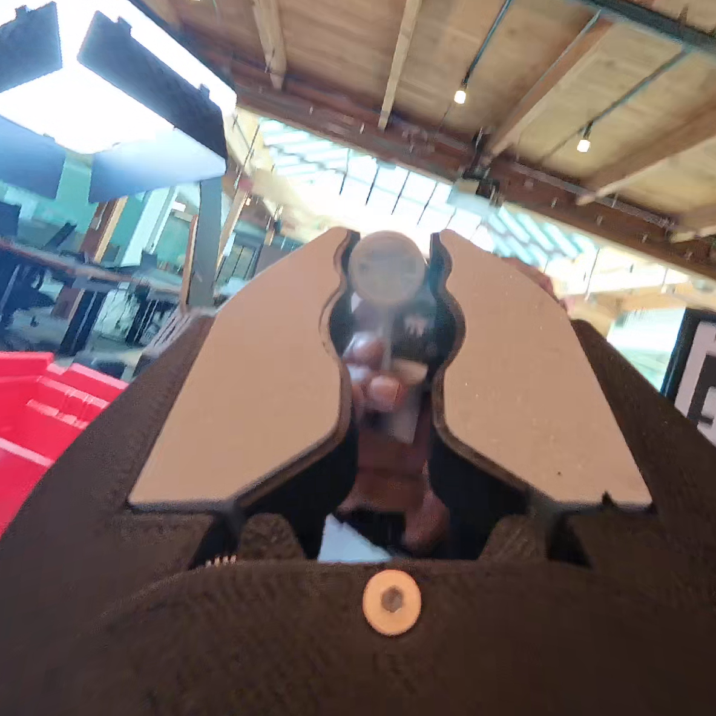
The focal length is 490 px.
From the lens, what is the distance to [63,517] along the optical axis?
0.225ft

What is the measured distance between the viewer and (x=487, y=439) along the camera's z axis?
73 millimetres

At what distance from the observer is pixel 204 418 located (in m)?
0.079

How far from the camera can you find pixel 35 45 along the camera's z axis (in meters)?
0.397

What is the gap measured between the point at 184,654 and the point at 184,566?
11 mm

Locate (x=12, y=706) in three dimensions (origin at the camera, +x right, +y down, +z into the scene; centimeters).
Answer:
(-3.0, 2.9, 5.2)

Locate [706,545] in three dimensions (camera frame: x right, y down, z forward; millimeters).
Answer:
(42, 22, 61)

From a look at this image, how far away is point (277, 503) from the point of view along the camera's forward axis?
0.072m

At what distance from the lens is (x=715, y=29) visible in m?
2.485

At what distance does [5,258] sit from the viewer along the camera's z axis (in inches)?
121.94

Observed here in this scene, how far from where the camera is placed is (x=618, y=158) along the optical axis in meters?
4.426

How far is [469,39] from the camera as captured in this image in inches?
135.57

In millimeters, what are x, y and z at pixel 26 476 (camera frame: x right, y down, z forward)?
(-206, 67, 344)
